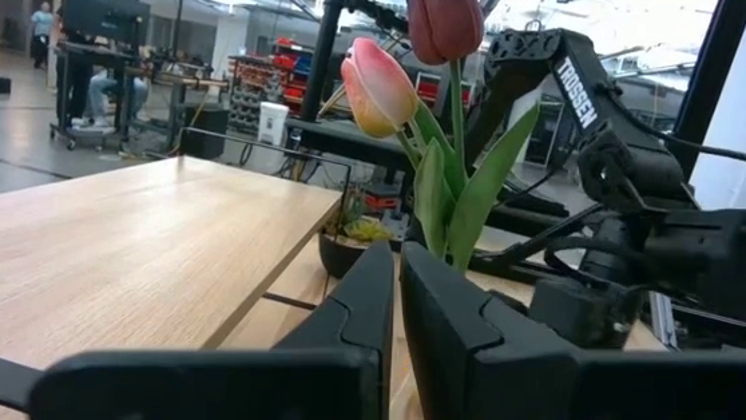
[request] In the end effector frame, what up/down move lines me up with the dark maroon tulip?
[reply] up by 62 mm
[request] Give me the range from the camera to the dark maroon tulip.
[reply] 174 mm
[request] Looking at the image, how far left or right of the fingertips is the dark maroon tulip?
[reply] right by 24 mm
